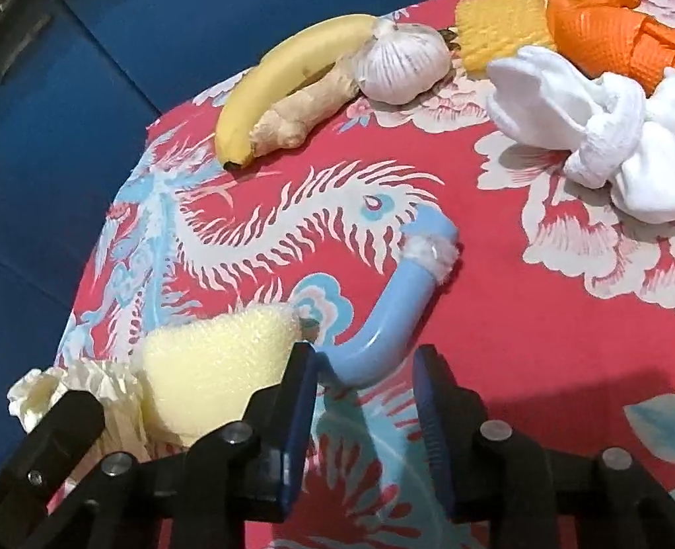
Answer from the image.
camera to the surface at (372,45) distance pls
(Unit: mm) 189 mm
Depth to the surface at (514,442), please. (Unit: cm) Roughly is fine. 7 cm
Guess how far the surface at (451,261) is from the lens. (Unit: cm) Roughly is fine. 13 cm
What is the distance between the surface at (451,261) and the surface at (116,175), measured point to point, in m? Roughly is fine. 0.59 m
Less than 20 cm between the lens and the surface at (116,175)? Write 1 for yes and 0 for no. 0
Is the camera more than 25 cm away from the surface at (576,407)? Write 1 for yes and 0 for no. 0
